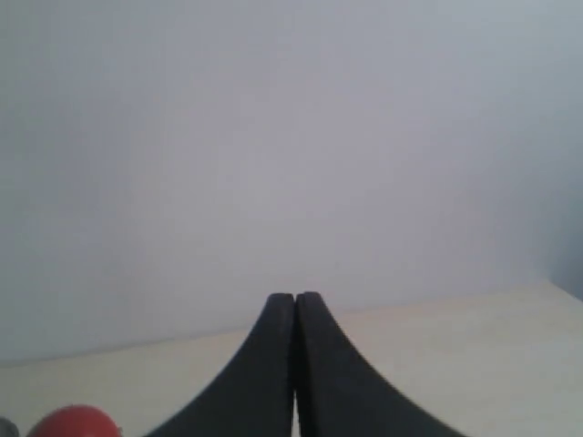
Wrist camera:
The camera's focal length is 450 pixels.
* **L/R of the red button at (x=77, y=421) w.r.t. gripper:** left
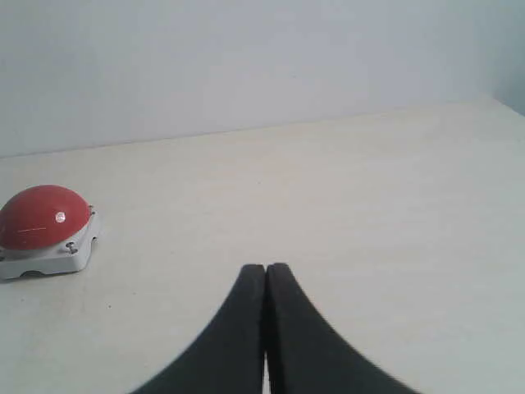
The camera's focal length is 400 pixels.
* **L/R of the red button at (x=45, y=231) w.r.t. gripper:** left
